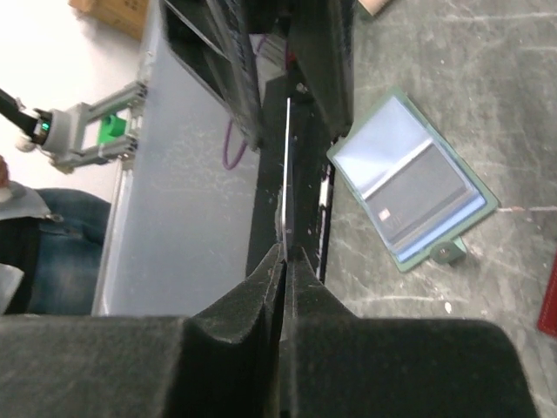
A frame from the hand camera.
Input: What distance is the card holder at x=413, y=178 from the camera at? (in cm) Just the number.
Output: 34
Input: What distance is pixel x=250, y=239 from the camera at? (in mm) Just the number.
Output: 501
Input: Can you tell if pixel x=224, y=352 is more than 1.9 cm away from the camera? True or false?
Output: true
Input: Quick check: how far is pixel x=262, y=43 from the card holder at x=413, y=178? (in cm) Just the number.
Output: 35
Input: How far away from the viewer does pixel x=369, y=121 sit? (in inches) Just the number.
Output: 15
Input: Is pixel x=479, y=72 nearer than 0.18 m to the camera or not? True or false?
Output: false
